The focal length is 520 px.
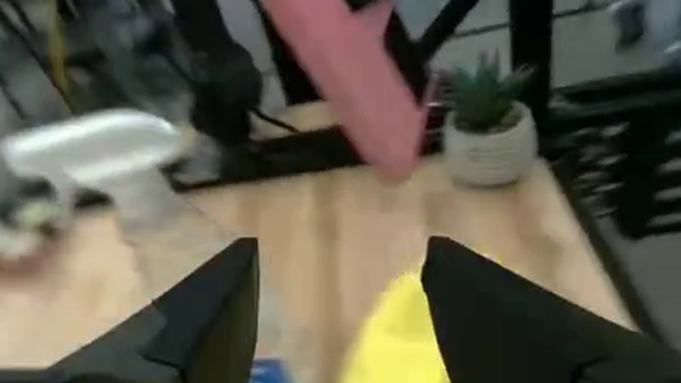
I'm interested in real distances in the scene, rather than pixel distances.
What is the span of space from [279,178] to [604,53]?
1856 mm

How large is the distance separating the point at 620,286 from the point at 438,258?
42.7 centimetres

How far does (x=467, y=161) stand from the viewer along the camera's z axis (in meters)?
0.588

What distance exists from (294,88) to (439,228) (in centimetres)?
45.2

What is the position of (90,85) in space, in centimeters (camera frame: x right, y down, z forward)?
(-141.5, -59.8, 281.3)

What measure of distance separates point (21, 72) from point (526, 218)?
12.562ft

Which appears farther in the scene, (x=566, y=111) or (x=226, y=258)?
(x=566, y=111)

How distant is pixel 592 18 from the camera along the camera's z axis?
2284mm

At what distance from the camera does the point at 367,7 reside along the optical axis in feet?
0.641

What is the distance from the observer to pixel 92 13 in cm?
252.2

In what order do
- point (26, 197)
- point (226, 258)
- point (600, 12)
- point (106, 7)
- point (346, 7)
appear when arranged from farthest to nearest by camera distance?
point (106, 7) > point (600, 12) > point (26, 197) > point (346, 7) > point (226, 258)

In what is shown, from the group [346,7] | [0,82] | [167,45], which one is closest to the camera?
[346,7]

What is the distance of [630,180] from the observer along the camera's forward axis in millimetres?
669

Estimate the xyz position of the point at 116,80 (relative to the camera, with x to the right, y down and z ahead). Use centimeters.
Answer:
(-122.0, -60.1, 271.4)

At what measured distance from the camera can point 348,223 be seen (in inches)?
23.14

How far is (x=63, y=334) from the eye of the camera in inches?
20.78

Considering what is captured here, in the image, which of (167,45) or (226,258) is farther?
(167,45)

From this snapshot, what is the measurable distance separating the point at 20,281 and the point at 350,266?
410 millimetres

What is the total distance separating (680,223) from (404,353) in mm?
495

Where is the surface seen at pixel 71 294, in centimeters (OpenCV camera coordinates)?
(-30.8, 11.7, 57.3)

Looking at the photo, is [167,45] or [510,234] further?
[167,45]

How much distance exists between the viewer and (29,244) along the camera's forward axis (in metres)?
0.606

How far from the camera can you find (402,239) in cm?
55.2
